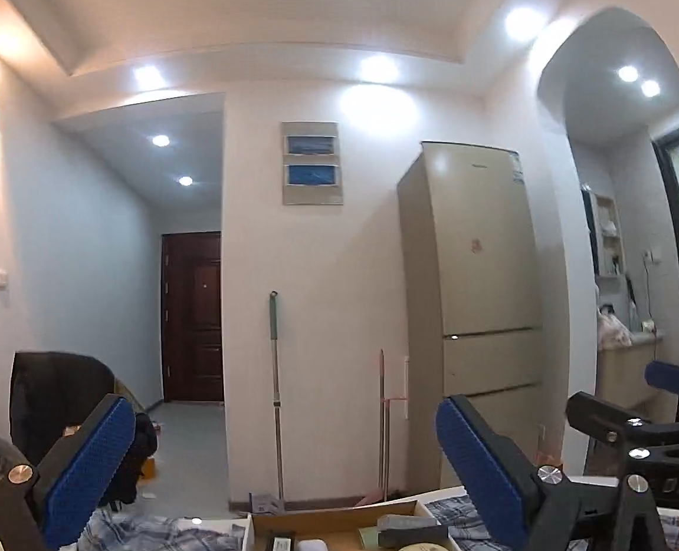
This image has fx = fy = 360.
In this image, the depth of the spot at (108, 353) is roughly 265cm.
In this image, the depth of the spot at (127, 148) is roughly 250cm.
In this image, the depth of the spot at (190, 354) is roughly 406cm.
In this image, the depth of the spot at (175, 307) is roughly 412cm.
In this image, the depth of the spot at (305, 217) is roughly 186cm.
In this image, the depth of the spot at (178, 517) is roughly 142cm.
